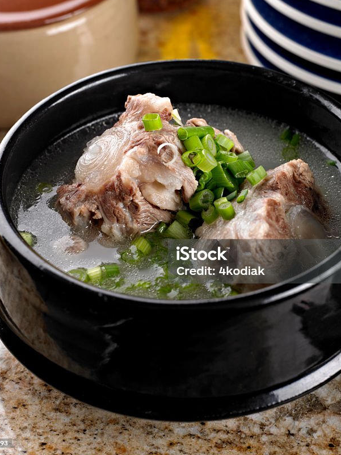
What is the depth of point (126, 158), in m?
0.499
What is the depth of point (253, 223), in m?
0.487
